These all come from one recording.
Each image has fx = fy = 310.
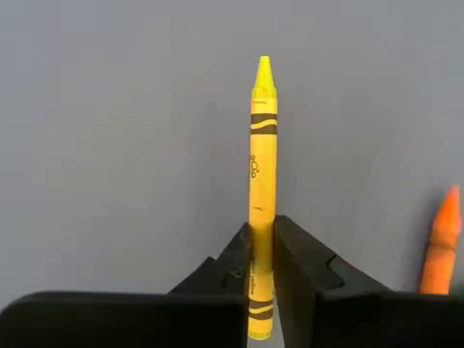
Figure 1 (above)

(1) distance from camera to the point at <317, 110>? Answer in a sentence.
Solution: The camera is separated from the point at <317, 110> by 5.0 inches.
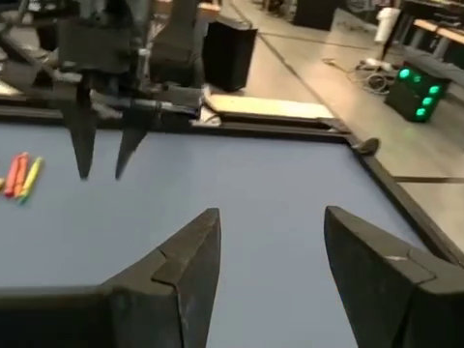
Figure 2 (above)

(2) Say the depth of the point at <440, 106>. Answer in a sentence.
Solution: The estimated depth of the point at <440, 106> from the camera is 126.9 inches.
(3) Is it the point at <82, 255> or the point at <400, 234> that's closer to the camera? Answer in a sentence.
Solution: Of the point at <82, 255> and the point at <400, 234>, the camera is closer to the point at <82, 255>.
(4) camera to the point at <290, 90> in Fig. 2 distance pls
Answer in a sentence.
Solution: Along the camera's viewing axis, the point at <290, 90> in Fig. 2 is 122.9 inches out.
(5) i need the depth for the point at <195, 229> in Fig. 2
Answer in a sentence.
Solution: Seen from the camera, the point at <195, 229> in Fig. 2 lies at a depth of 3.4 inches.
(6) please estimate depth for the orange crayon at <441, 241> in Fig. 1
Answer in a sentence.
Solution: The scene depth at the orange crayon at <441, 241> in Fig. 1 is 4.9 inches.
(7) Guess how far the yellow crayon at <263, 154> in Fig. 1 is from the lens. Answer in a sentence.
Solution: The yellow crayon at <263, 154> in Fig. 1 is at a depth of 3.9 inches.
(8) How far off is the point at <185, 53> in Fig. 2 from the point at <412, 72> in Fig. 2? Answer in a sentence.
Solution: From the point at <412, 72> in Fig. 2 to the point at <185, 53> in Fig. 2 it is 130.6 inches.
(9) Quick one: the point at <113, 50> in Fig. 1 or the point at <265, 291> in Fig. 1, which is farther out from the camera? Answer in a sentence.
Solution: Of the point at <265, 291> in Fig. 1 and the point at <113, 50> in Fig. 1, the one farther from the camera is the point at <113, 50> in Fig. 1.
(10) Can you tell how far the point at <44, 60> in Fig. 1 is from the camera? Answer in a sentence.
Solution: The camera is separated from the point at <44, 60> in Fig. 1 by 4.8 inches.
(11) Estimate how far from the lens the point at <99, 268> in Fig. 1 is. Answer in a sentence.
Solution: The distance between the lens and the point at <99, 268> in Fig. 1 is 4.8 inches.
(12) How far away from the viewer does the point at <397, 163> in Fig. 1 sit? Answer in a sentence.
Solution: The estimated depth of the point at <397, 163> in Fig. 1 from the camera is 5.0 inches.
